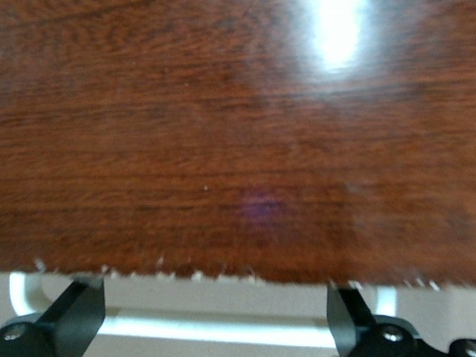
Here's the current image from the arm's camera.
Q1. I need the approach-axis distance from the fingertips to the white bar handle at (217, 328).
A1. 0.5 inches

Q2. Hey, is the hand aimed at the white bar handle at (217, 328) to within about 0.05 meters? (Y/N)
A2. Y

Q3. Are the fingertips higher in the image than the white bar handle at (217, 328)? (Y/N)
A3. Y

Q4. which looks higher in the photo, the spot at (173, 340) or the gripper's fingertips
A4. the gripper's fingertips

